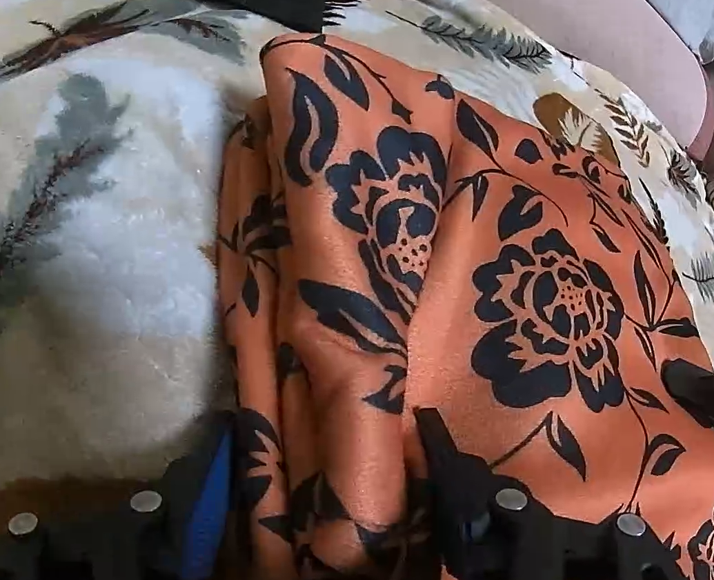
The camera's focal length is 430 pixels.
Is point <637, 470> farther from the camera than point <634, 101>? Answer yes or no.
no
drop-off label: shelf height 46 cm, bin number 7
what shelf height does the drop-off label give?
the shelf height is 46 cm.
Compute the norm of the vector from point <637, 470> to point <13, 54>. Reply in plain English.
32.8 centimetres or so.
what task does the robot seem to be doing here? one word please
folding
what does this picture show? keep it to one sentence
a black gripper is reaching around a folded section of orange flower-print fabric on a leaf-patterned blanket.
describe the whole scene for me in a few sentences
an orange cloth with a black floral print lies partly folded on a soft, pale blanket decorated with leaves and pine sprigs. black gripper jaws come in from the bottom, one with a blue inner face, around the folded part of the cloth. there's a pinkish surface in the top right corner.
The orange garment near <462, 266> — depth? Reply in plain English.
The orange garment near <462, 266> sits about 13.0 centimetres away.
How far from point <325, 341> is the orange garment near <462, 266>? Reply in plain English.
That's roughly 5.4 centimetres.
